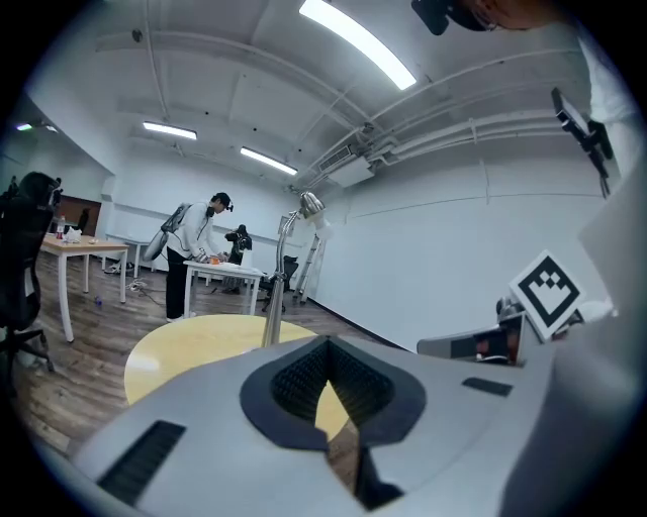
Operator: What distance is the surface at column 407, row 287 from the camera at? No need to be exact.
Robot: 200 centimetres.
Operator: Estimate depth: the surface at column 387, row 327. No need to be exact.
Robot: 211 centimetres.
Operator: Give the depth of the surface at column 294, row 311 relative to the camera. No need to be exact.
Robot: 290 centimetres.
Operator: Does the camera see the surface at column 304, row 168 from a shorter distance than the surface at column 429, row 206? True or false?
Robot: False.
